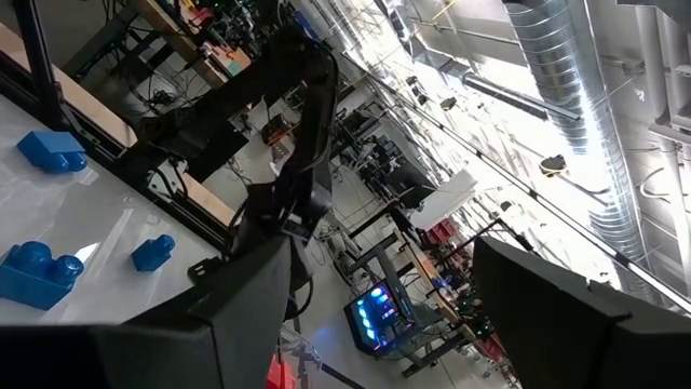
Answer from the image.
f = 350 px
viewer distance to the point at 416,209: 4.10 m
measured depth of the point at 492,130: 4.92 m
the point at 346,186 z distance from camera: 5.32 m
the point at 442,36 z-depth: 5.01 m
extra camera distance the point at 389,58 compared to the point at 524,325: 5.36 m
